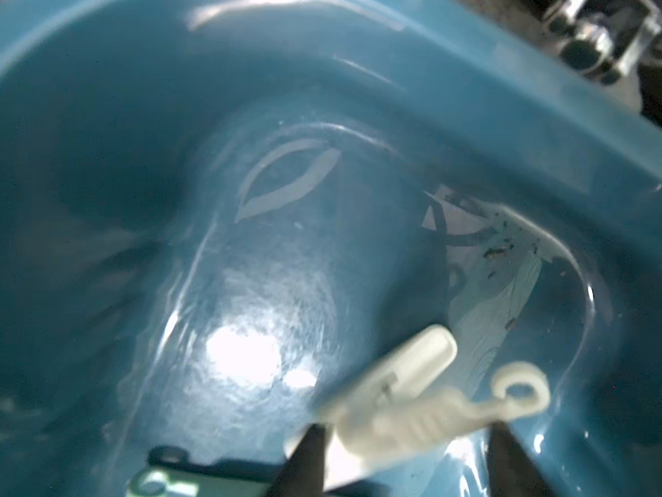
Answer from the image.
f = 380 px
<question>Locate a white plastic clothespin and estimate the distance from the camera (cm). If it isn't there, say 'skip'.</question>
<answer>(405, 390), 12.1 centimetres</answer>
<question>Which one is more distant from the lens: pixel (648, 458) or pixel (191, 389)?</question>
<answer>Pixel (191, 389).</answer>
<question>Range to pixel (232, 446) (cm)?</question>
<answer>About 13.8 centimetres.</answer>
